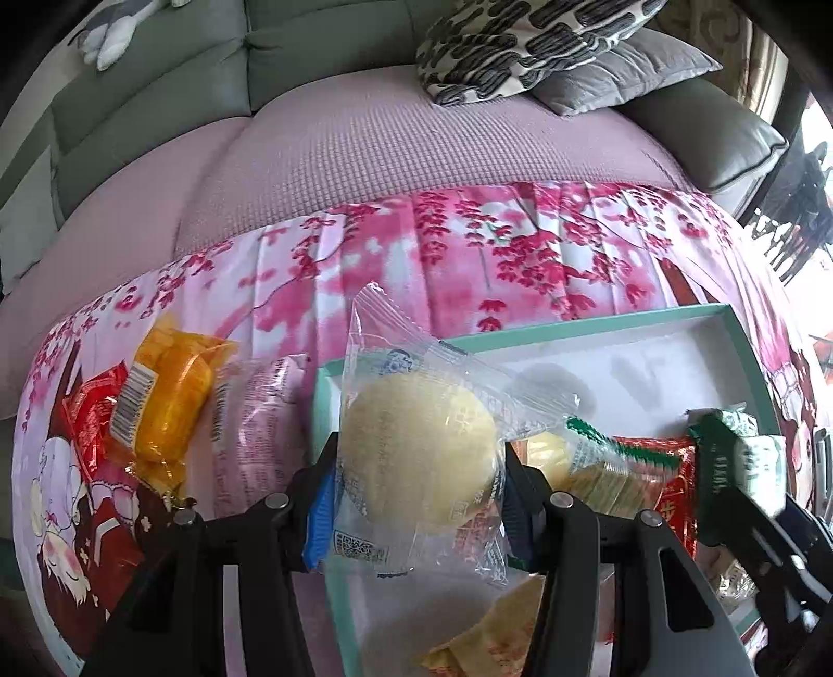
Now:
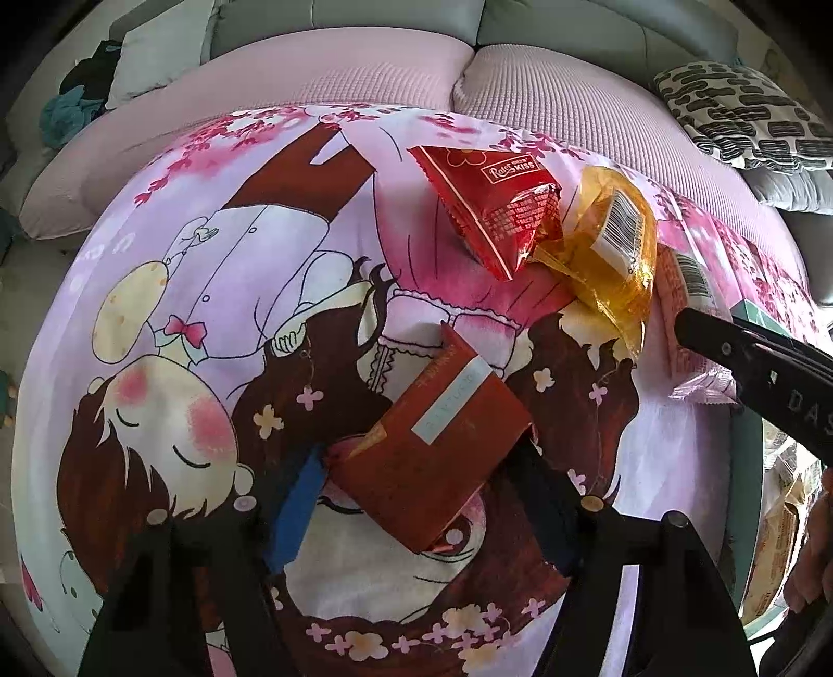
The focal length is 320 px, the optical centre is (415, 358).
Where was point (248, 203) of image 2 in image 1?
[52, 435]
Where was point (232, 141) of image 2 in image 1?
[48, 370]
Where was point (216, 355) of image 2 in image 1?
[62, 528]
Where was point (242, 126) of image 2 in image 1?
[51, 351]
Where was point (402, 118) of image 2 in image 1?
[106, 315]
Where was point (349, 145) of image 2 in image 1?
[80, 366]
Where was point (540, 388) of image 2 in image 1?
[144, 532]
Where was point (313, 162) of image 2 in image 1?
[67, 390]
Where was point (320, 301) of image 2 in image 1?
[76, 495]
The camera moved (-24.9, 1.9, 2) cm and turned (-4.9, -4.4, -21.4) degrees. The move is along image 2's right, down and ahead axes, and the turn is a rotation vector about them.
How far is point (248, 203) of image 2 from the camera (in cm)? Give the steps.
Match in image 1: (52, 435)
Lens distortion: too large to triangulate
Depth ≈ 15.2 cm
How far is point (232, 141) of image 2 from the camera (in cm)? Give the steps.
Match in image 1: (48, 370)
Lens distortion: too large to triangulate
Depth ≈ 18.9 cm
